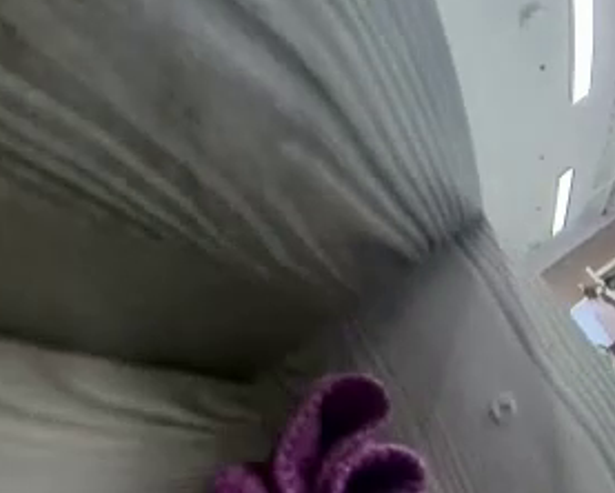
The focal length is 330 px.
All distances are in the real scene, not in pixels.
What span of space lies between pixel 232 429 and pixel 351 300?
62mm

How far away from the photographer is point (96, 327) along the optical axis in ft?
0.25

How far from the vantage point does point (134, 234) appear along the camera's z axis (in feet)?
0.22

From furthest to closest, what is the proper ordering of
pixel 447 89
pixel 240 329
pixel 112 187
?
1. pixel 240 329
2. pixel 447 89
3. pixel 112 187

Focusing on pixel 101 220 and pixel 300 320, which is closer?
pixel 101 220

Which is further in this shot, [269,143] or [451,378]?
[451,378]

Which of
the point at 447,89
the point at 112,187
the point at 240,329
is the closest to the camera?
the point at 112,187

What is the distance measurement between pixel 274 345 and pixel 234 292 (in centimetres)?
3.4

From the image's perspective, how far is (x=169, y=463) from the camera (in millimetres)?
76

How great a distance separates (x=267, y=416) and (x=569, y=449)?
10.1 cm

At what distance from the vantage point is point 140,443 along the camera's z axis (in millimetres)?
74

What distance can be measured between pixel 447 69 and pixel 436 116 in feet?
0.04

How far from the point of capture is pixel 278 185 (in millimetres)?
75

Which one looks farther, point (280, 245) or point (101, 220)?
point (280, 245)

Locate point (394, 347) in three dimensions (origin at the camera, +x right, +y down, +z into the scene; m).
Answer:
(0.029, 0.032, 0.104)

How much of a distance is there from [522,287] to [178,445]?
11.7 cm

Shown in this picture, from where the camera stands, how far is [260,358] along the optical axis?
4.59 inches

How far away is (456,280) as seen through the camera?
4.16 inches

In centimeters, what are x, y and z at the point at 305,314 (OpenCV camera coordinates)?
(-0.1, 2.2, 11.0)

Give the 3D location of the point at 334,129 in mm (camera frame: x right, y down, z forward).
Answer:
(5, -24, 72)

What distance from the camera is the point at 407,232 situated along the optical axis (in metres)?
0.10

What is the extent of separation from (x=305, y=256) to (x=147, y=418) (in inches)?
2.56

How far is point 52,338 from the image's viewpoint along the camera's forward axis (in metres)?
0.07
